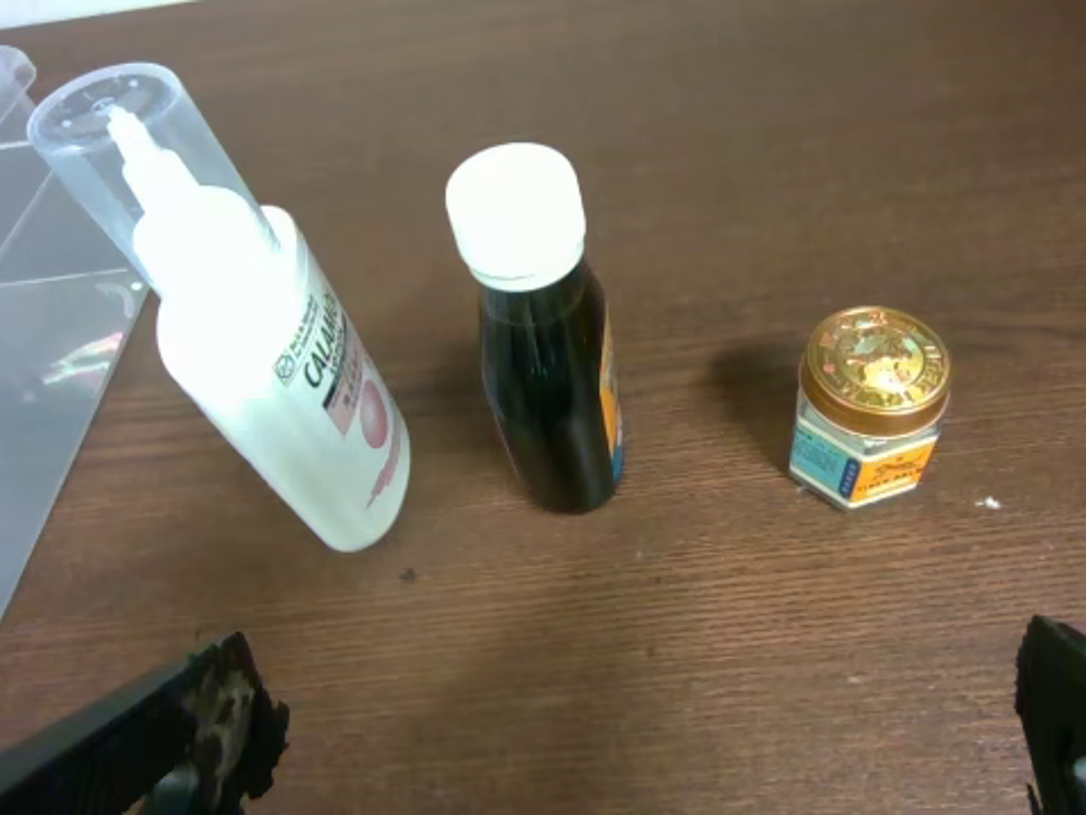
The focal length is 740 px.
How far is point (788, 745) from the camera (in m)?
0.191
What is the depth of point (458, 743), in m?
0.200
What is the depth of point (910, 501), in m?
0.230
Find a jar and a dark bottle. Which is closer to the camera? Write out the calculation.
Jar: pixel (874, 376), depth ≈ 19.5 cm
Dark bottle: pixel (512, 195), depth ≈ 16.2 cm
Compare the depths: 16.2 < 19.5
Closer: dark bottle
